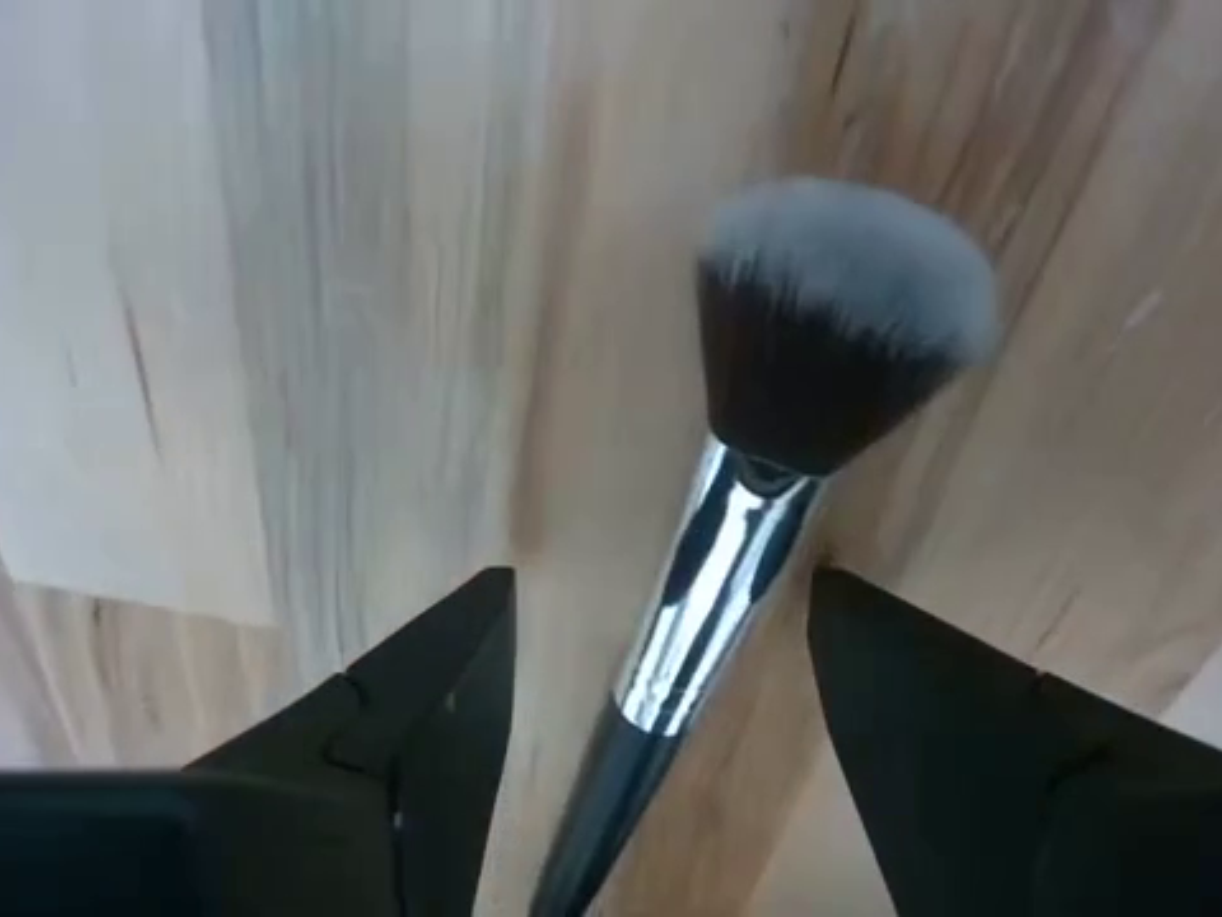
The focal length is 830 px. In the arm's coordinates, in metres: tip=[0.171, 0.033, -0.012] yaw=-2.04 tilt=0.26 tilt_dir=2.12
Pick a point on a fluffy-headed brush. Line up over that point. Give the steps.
Fluffy-headed brush: at (777, 459)
Where the gripper would land: (669, 608)
Gap right in the picture ≈ 0.011 m
Gap up in the picture ≈ 0.025 m
Picture right, in the arm's axes = (cos(yaw), sin(yaw)) = (cos(-2.04), sin(-2.04)) = (-0.452, -0.892)
Picture up, in the arm's axes = (-sin(yaw), cos(yaw)) = (0.892, -0.452)
Move = gap right · picture right + gap up · picture up = 0.011 · (-0.452, -0.892) + 0.025 · (0.892, -0.452) = (0.017, -0.021) m
Target = tip + move = (0.171, 0.033) + (0.017, -0.021) = (0.188, 0.012) m
Length of the move = √(0.017² + (-0.021)²) = 0.027 m
Lined up already (within 0.02 m)? 0.027 ≥ 0.02, so no
